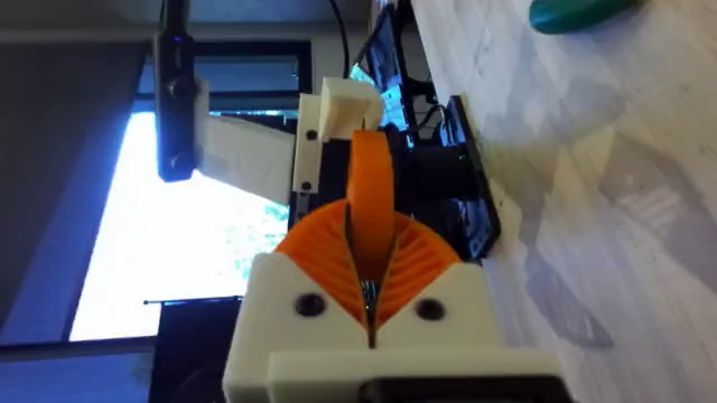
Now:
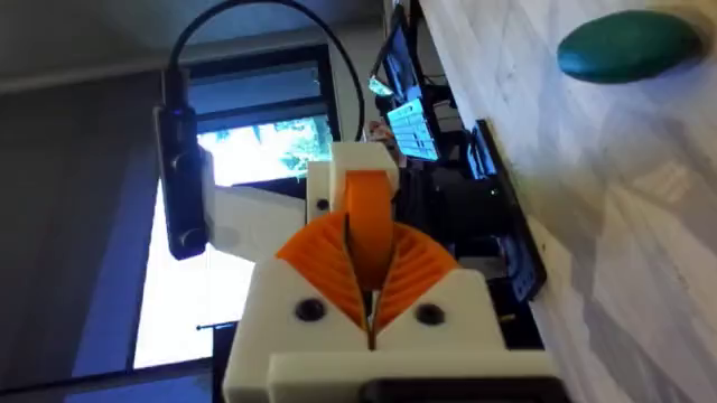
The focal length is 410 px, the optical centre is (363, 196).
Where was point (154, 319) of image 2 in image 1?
[98, 292]
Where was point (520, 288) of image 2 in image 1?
[476, 244]
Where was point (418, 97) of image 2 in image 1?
[398, 84]
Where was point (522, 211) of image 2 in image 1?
[485, 174]
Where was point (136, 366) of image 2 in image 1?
[72, 338]
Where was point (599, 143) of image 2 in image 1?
[557, 98]
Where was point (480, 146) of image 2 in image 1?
[452, 119]
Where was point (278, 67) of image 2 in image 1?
[259, 56]
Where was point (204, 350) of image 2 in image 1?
[148, 328]
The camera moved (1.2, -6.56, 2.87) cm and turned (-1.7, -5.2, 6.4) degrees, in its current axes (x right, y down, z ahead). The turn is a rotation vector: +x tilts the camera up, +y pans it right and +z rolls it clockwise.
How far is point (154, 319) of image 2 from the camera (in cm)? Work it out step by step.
In image 1: (98, 292)
Lens distortion: small
With the camera's turn undone = (98, 292) rotated by (1.7, 5.2, -6.4) degrees = (160, 300)
Shift in y = 300 - 319 = -19 px
Pixels from centre = 300 - 196 = 104 px
Depth = (focal length * move down - pixels from centre * move ahead) / shift = (410 * (-6.56) - 104 * 2.87) / (-19) = (-2689.6 - 298.48) / (-19) = -2988.08 / (-19) = 157.3 cm
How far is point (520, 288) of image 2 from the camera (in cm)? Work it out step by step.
In image 1: (476, 244)
Lens distortion: small
With the camera's turn undone = (476, 244) rotated by (1.7, 5.2, -6.4) degrees = (521, 218)
Shift in y = 218 - 288 = -70 px
Pixels from centre = 218 - 196 = 22 px
Depth = (focal length * move down - pixels from centre * move ahead) / shift = (410 * (-6.56) - 22 * 2.87) / (-70) = (-2689.6 - 63.14) / (-70) = -2752.74 / (-70) = 39.3 cm
